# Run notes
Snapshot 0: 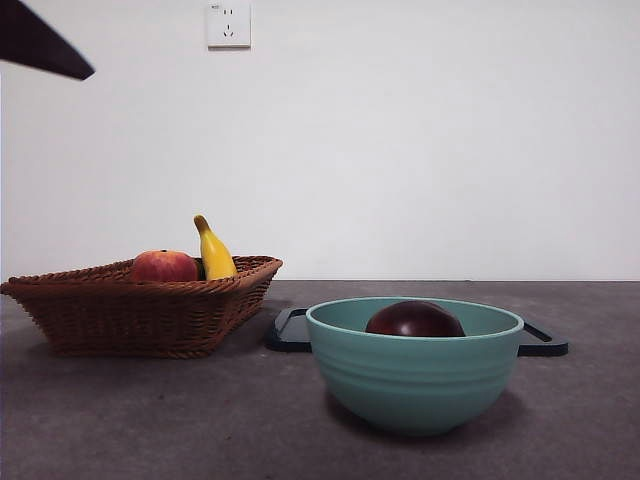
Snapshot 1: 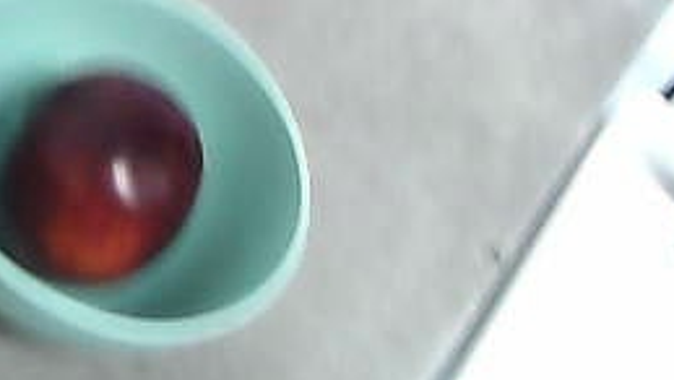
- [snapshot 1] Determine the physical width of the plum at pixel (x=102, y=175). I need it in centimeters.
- ~5.3 cm
